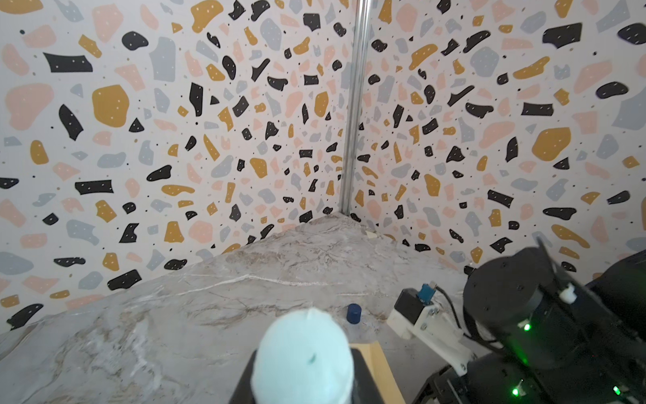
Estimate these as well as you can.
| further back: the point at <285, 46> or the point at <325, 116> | the point at <325, 116> |
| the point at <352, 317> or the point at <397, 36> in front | the point at <352, 317> |
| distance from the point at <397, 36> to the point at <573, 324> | 74cm |
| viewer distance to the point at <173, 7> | 49cm |
